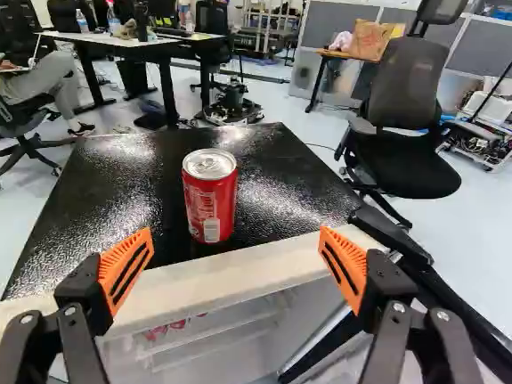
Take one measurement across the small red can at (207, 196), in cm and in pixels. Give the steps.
Real size: about 5.4 cm
Endpoints: (184, 196), (235, 196)
Size in pixels = 235 - 184 = 51 px
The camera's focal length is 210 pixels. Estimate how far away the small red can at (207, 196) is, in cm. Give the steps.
Depth = focal length * real size / size in pixels = 210 * 5.4 / 51 = 22.2 cm
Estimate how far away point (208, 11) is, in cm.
231.0
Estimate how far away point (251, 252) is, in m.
0.253
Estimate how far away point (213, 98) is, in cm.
291.9
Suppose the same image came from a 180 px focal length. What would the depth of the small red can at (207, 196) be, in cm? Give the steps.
Depth = focal length * real size / size in pixels = 180 * 5.4 / 51 = 19.1 cm
